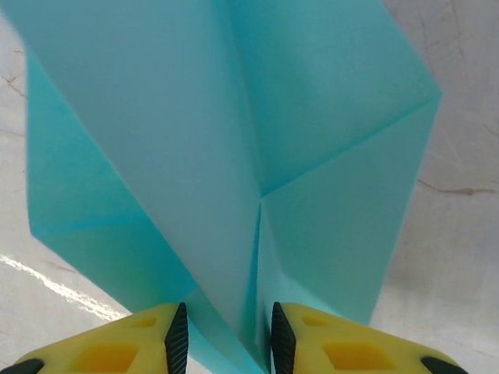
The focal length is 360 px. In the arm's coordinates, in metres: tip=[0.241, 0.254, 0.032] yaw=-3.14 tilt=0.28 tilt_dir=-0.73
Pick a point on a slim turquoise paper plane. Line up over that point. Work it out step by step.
Slim turquoise paper plane: at (230, 119)
Where the gripper would land: (229, 320)
Gap right in the picture ≈ -0.003 m
Gap up in the picture ≈ 0.051 m
Picture right, in the arm's axes = (cos(yaw), sin(yaw)) = (cos(-3.14), sin(-3.14)) = (-1.000, -0.002)
Picture up, in the arm's axes = (-sin(yaw), cos(yaw)) = (0.002, -1.000)
Move = gap right · picture right + gap up · picture up = -0.003 · (-1.000, -0.002) + 0.051 · (0.002, -1.000) = (0.003, -0.051) m
Goal = tip + move = (0.241, 0.254) + (0.003, -0.051) = (0.244, 0.203) m
Length of the move = √(0.003² + (-0.051)²) = 0.051 m
Already lined up (within 0.02 m)? 0.051 ≥ 0.02, so no
